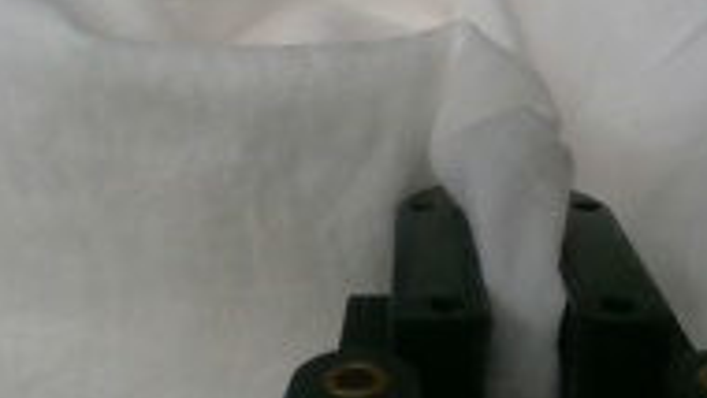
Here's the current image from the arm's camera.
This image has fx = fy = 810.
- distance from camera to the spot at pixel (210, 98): 13 cm
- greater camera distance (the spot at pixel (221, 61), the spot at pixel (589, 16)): the spot at pixel (589, 16)
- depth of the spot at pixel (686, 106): 15 cm
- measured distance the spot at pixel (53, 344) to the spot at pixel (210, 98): 5 cm
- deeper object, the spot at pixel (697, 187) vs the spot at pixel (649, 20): the spot at pixel (649, 20)
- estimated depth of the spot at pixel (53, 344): 14 cm
